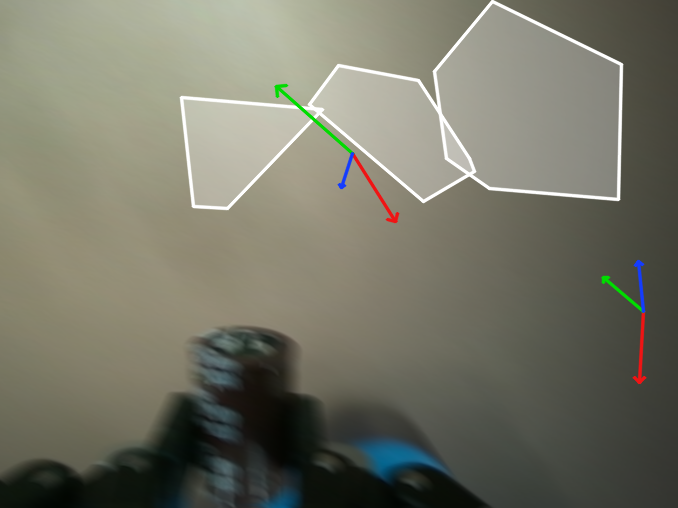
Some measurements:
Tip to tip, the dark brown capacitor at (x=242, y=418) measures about 5.0 centimetres.
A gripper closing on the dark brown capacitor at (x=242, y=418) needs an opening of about 2.7 centimetres.
